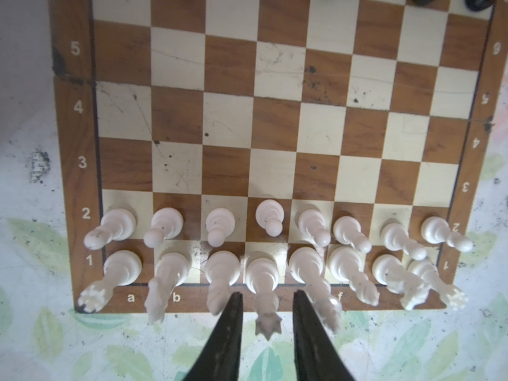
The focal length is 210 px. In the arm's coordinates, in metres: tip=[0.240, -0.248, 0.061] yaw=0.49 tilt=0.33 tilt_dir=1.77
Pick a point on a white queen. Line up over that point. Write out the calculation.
White queen: at (264, 274)
Going straight down, the gripper lands at: (267, 307)
Gap right in the image ≈ 0.000 m
Gap up in the image ≈ 0.002 m
Image right, in the arm's axes = (cos(yaw), sin(yaw)) = (cos(0.49), sin(0.49)) = (0.882, 0.471)
Image up, in the arm's axes = (-sin(yaw), cos(yaw)) = (-0.471, 0.882)
Move = gap right · image right + gap up · image up = 0.000 · (0.882, 0.471) + 0.002 · (-0.471, 0.882) = (-0.001, 0.002) m
New position = tip + move = (0.240, -0.248) + (-0.001, 0.002) = (0.239, -0.246) m
Length of the move = √((-0.001)² + 0.002²) = 0.002 m
Lined up before the move (within 0.02 m)? 0.002 < 0.02, so yes
